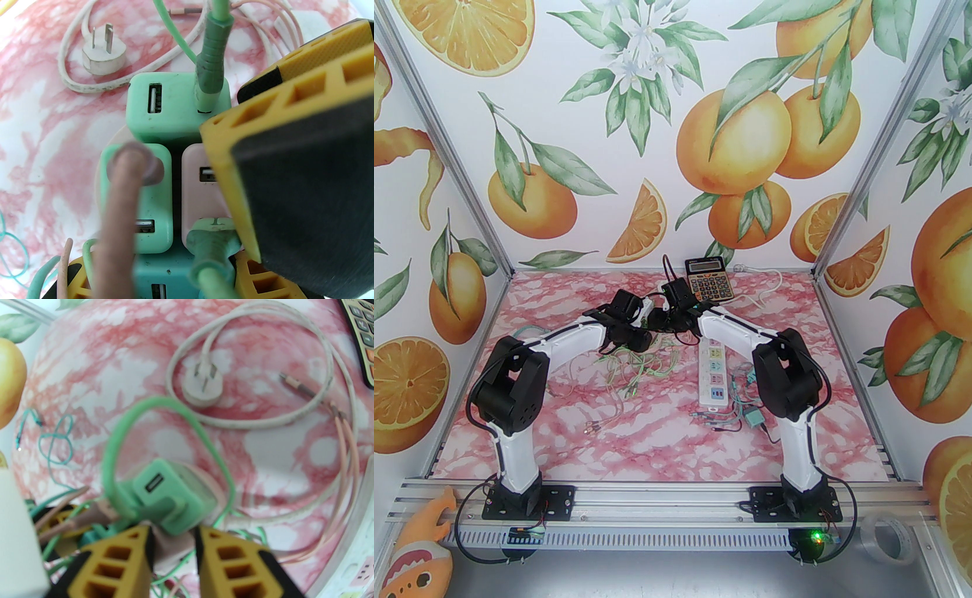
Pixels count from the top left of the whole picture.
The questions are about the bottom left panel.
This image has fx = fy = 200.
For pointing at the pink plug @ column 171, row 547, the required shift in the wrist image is down.
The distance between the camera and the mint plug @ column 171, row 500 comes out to 9 cm.
